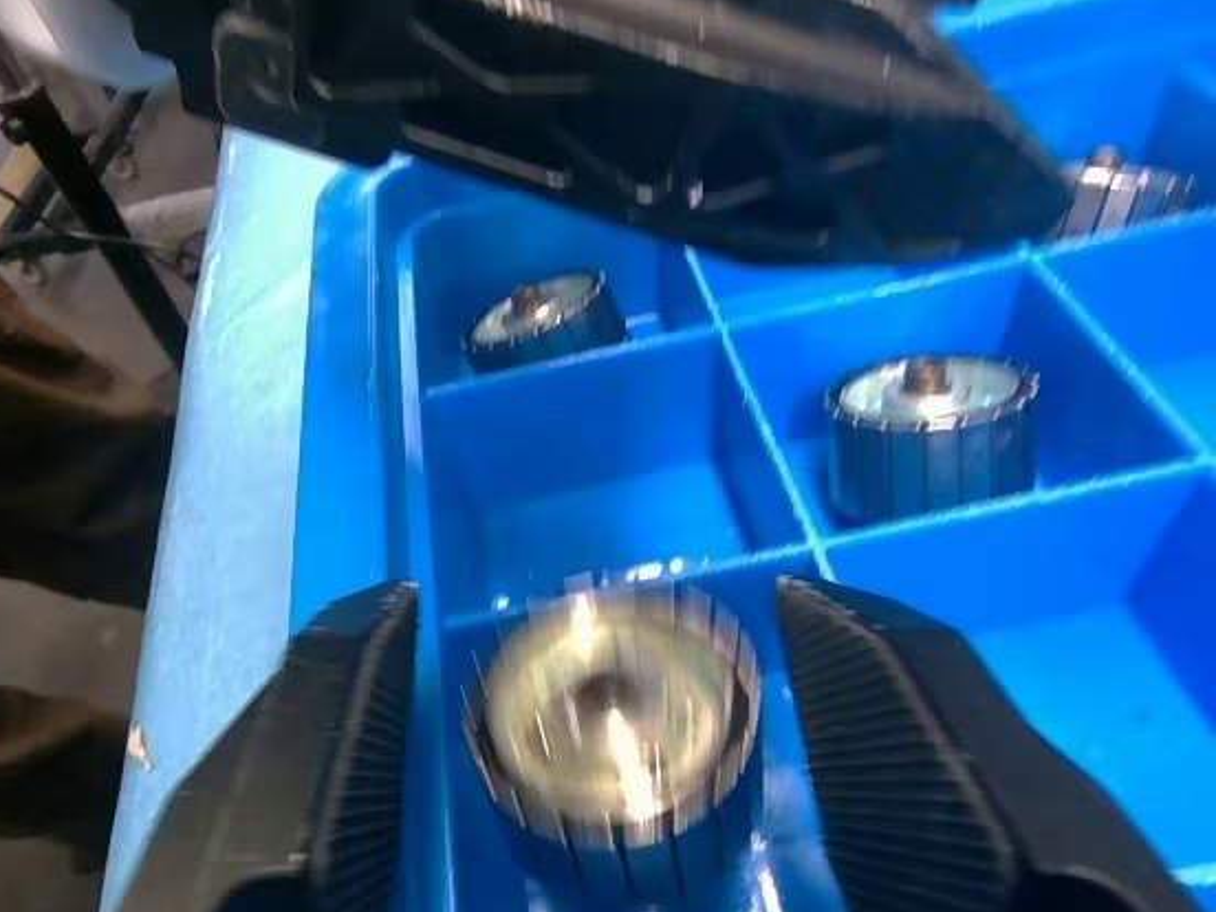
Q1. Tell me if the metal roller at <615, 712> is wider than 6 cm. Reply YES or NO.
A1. NO

